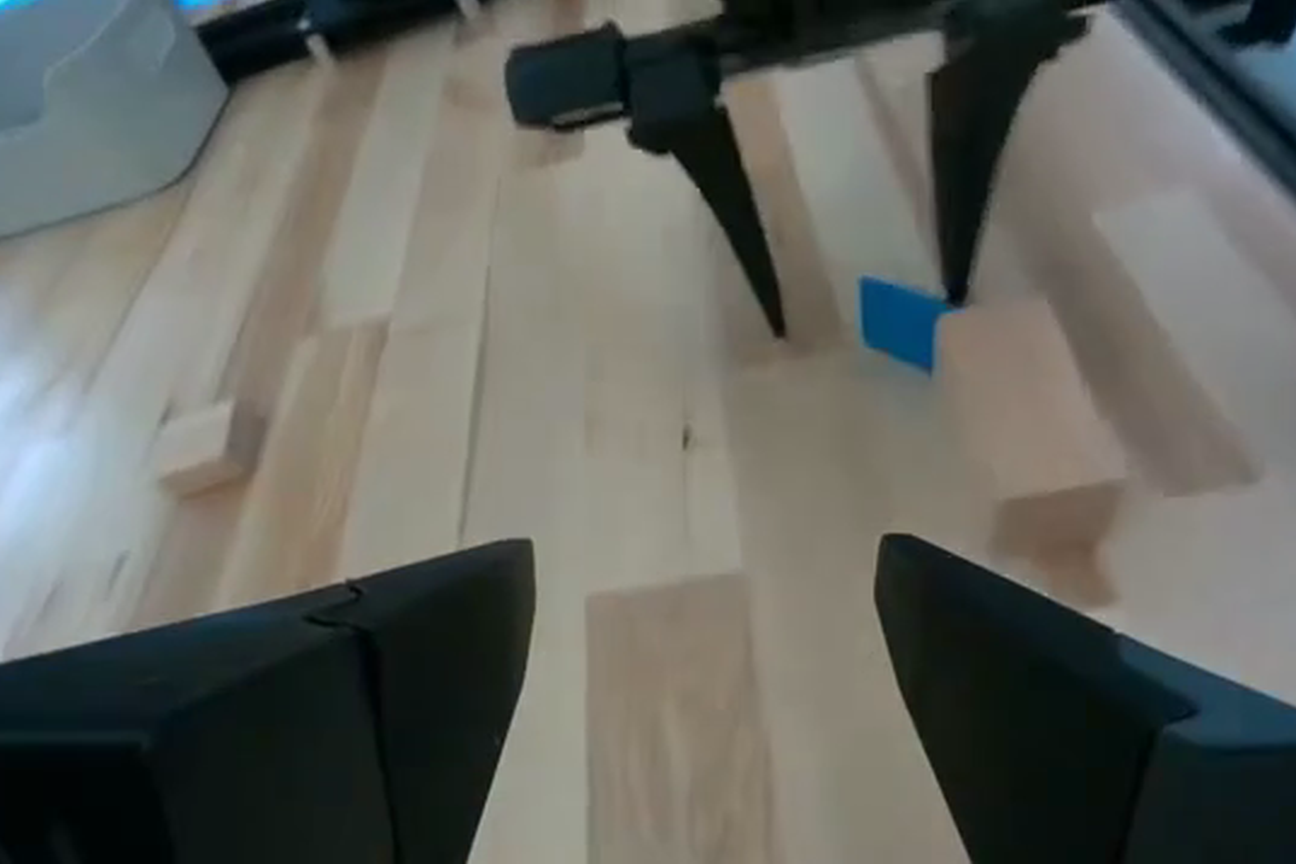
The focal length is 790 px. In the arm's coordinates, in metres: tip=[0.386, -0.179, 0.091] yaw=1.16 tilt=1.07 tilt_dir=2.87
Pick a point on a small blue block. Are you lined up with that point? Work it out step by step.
Small blue block: at (898, 312)
Where the gripper would land if lowered vertically: (777, 784)
Offset right in the picture ≈ 0.054 m
Offset up in the picture ≈ 0.124 m
Picture right, in the arm's axes = (cos(yaw), sin(yaw)) = (cos(1.16), sin(1.16)) = (0.399, 0.917)
Picture up, in the arm's axes = (-sin(yaw), cos(yaw)) = (-0.917, 0.399)
Move = offset right × picture right + offset up × picture up = 0.054 × (0.399, 0.917) + 0.124 × (-0.917, 0.399) = (-0.092, 0.099) m
Goal = tip + move = (0.386, -0.179) + (-0.092, 0.099) = (0.294, -0.080) m
Distance to move = √((-0.092)² + 0.099²) = 0.135 m
Lined up (within 0.02 m)? 0.135 ≥ 0.02, so no
